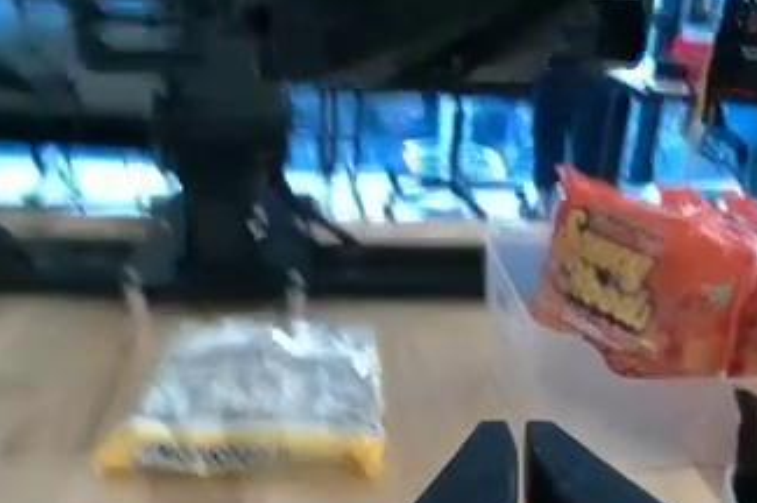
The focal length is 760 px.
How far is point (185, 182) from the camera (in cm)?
49.8
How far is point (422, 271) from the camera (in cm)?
57.6
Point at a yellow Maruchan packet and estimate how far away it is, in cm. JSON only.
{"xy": [262, 401], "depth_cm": 37.5}
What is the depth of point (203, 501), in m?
0.351
